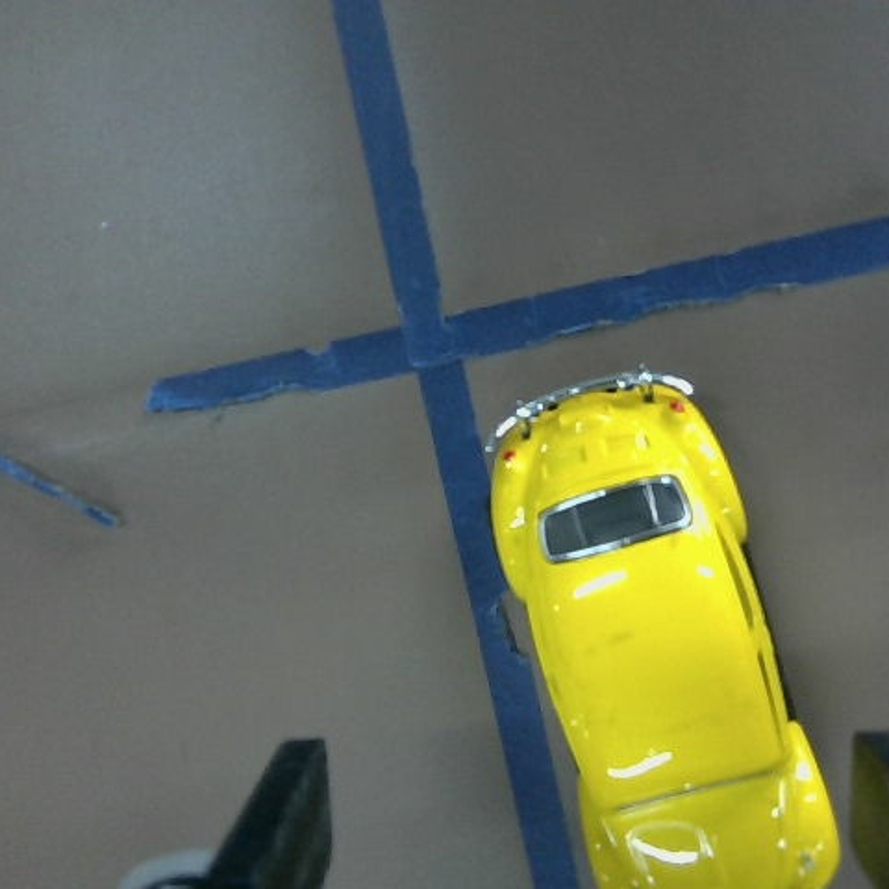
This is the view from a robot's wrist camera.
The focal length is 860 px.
Compute the lateral displacement of the car near (617,508) from the center of the fingertips. (in cm) Digits only. Positive means left.
Answer: -0.6
Depth to the car near (617,508), please. (in cm) Digits only.
Answer: 15.3
Is it an upward or downward move in the gripper's image to point at the car near (617,508)?
Answer: up
